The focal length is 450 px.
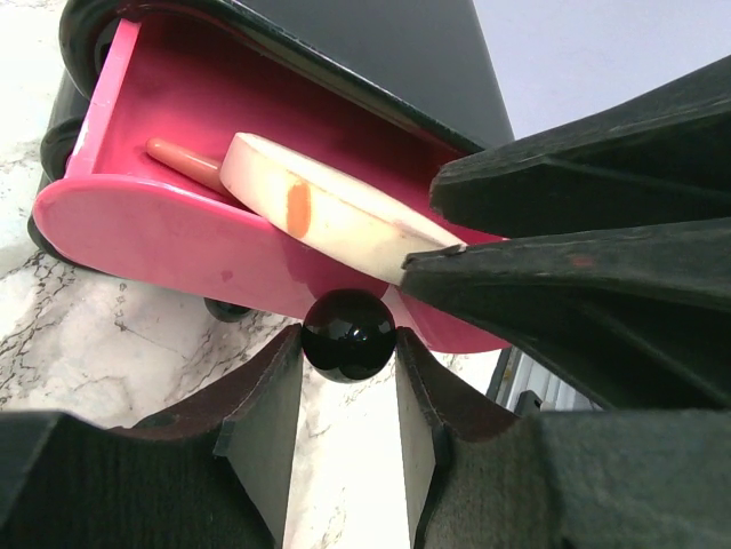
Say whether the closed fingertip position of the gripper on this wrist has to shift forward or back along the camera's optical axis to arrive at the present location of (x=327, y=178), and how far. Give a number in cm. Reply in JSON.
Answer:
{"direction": "back", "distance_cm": 2.8}

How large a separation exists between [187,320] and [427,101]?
0.19 m

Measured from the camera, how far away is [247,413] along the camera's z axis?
0.265ft

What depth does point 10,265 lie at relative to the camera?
22.4 centimetres

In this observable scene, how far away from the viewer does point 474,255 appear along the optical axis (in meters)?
0.09

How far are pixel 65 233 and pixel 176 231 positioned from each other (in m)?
0.03

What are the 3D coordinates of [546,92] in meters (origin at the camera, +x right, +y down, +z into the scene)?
(0.190, -0.201, 0.477)

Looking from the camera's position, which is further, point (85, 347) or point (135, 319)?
point (135, 319)

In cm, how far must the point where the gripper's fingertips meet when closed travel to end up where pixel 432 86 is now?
10.6

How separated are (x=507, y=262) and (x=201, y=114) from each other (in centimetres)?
13.1

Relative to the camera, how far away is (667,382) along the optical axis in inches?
3.57

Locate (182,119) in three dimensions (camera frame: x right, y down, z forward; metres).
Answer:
(-0.067, -0.057, 0.159)

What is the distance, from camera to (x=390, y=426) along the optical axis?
33.7cm

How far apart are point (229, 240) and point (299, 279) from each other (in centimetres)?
2.7

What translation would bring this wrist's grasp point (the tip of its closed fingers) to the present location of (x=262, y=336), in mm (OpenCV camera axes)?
(-65, 19, 150)

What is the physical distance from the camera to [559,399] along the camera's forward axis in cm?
49.8

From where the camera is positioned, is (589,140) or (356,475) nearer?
(589,140)

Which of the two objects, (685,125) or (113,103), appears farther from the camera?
(113,103)

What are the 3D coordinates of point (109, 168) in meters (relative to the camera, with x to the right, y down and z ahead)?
(-0.074, -0.032, 0.126)

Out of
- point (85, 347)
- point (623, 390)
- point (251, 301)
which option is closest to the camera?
point (623, 390)

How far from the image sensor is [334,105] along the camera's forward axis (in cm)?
18.0

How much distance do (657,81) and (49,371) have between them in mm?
540

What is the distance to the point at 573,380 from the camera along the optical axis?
102 mm

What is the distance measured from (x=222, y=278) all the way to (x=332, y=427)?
0.20 metres

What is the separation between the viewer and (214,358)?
0.27 meters

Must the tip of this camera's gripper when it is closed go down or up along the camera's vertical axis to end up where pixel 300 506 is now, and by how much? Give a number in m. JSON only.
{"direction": "down", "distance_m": 0.118}

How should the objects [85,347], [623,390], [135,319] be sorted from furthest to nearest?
[135,319]
[85,347]
[623,390]
